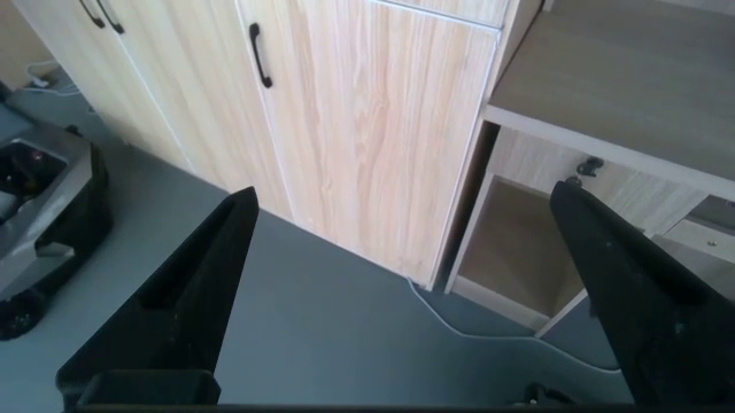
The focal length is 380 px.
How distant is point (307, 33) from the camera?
62.6 centimetres

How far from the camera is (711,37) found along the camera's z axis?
2.209 ft

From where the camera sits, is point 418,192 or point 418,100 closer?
point 418,100

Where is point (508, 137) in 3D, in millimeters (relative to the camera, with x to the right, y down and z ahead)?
(234, -129, 605)

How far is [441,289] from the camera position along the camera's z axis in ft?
3.81

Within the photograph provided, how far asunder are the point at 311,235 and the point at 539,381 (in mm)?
815

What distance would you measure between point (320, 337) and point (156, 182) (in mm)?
908

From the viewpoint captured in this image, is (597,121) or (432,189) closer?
(597,121)

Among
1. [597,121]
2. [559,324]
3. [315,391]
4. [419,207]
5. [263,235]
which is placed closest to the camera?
[597,121]

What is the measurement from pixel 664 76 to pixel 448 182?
39.6cm

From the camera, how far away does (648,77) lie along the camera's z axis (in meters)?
0.61

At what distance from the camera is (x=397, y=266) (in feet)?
3.50

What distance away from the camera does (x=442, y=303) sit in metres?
1.14

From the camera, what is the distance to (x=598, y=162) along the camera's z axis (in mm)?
554

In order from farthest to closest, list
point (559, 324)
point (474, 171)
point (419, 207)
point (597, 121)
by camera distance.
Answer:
1. point (559, 324)
2. point (419, 207)
3. point (474, 171)
4. point (597, 121)

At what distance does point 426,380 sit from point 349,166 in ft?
2.04

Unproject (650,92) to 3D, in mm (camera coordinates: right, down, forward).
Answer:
(458, -198, 585)

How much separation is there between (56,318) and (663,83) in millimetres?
1599

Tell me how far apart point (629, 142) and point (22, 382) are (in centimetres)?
150.6

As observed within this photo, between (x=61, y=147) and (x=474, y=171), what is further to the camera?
(x=61, y=147)

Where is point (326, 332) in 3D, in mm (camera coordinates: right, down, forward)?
(-114, 344, 1089)

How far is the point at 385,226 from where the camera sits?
94.3 centimetres

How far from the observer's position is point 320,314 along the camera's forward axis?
1119mm
